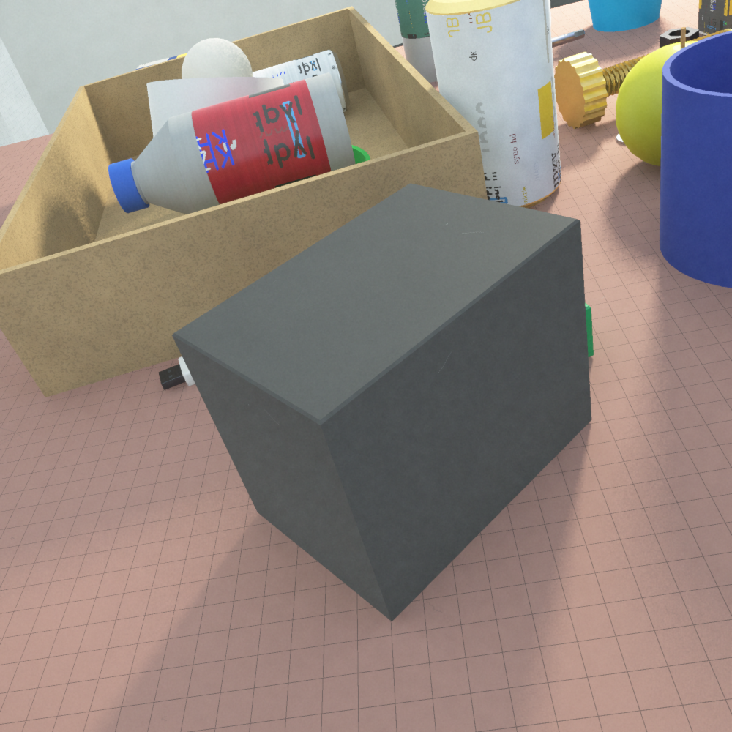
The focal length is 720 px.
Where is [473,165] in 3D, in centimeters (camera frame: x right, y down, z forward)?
(5.4, -10.2, 36.6)

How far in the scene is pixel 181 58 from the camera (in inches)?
25.86

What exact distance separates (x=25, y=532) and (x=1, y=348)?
7.21 inches

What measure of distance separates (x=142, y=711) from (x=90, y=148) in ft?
1.67

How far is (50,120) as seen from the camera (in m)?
3.08

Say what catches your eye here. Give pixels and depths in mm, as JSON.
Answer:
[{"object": "box", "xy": [400, 381], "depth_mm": 201}]

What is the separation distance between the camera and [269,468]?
0.24 m

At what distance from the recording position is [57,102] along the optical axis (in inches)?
120.30

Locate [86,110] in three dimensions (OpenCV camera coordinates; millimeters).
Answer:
(-248, -227, 641)

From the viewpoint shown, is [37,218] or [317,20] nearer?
[37,218]

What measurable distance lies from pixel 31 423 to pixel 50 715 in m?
0.18

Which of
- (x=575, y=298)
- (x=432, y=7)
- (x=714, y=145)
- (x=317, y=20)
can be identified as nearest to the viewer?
(x=575, y=298)

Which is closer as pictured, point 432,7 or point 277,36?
point 432,7

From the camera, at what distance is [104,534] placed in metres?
0.30

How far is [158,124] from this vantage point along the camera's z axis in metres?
0.49

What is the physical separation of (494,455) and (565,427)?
43mm

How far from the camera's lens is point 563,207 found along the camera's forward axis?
0.43m

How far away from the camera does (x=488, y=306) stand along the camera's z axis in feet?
0.71
